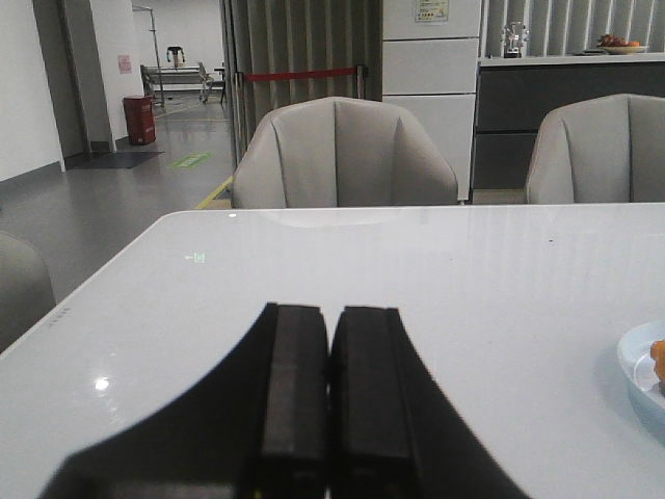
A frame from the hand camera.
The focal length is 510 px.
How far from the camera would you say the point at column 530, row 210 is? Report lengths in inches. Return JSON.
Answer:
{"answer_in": 34.3}
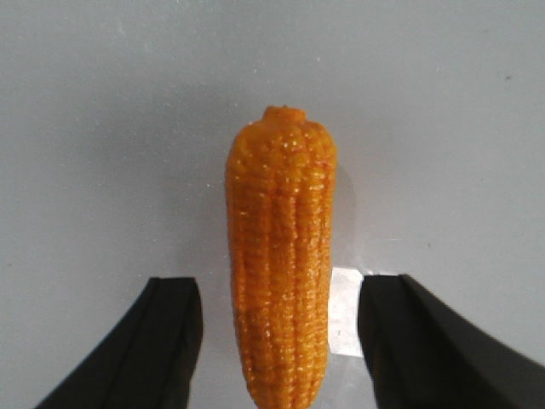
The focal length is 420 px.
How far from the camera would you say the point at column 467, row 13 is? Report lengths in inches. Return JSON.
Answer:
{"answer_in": 7.4}
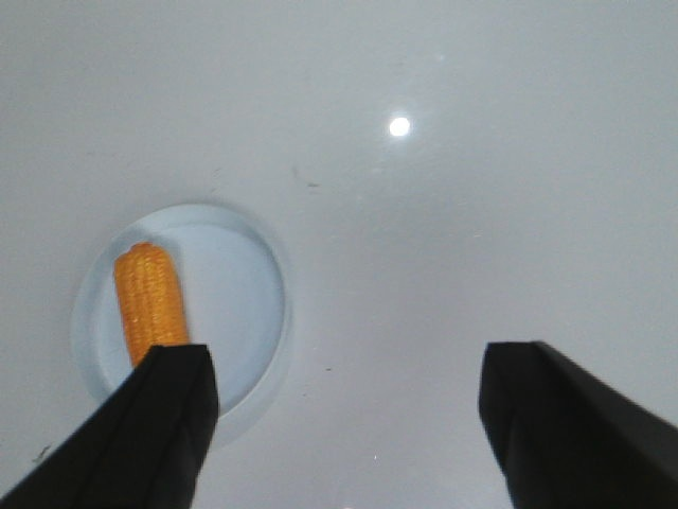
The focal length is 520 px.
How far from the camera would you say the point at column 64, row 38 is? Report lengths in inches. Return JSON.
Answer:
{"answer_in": 21.2}
